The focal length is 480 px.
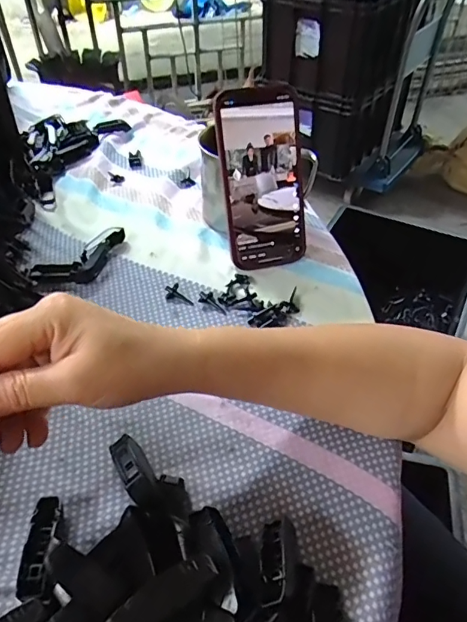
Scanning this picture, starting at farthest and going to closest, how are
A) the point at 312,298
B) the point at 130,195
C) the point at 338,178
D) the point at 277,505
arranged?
the point at 338,178, the point at 130,195, the point at 312,298, the point at 277,505

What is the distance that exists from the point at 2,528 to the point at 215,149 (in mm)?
346

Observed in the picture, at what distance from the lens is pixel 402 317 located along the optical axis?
1.422m

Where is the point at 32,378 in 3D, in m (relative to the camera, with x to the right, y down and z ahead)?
(-0.096, 0.032, 0.229)

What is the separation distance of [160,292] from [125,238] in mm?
92

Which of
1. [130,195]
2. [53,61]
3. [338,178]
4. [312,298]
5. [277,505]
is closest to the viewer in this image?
[277,505]

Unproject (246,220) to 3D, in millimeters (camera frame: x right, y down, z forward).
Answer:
(12, -86, 457)

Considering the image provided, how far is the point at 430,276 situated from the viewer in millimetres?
1412

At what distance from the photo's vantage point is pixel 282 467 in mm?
325

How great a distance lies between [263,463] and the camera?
327mm

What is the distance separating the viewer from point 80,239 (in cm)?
50.4

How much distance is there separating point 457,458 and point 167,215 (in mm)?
373

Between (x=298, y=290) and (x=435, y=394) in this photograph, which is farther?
(x=298, y=290)

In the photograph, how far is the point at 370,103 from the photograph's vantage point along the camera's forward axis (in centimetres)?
199.2

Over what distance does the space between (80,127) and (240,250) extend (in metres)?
0.363

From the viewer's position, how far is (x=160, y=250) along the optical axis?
0.488m

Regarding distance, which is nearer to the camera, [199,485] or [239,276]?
[199,485]

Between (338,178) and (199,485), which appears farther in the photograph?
(338,178)

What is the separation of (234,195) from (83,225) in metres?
0.182

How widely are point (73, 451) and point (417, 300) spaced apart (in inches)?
51.11

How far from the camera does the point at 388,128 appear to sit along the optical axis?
2.012 m

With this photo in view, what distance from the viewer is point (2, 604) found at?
268 mm

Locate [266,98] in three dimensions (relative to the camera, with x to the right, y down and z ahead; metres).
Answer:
(0.029, -0.191, 0.431)
